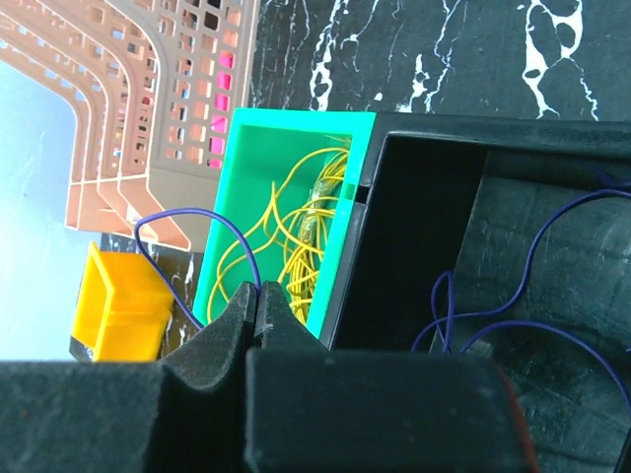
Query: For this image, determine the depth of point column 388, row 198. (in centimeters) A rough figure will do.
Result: 18 cm
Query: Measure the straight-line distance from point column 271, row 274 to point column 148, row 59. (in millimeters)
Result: 279 mm
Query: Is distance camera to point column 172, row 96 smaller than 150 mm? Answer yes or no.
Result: No
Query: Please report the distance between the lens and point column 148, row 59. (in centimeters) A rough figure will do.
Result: 43 cm
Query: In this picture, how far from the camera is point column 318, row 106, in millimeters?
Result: 333 mm
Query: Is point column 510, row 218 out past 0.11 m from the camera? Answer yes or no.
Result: Yes
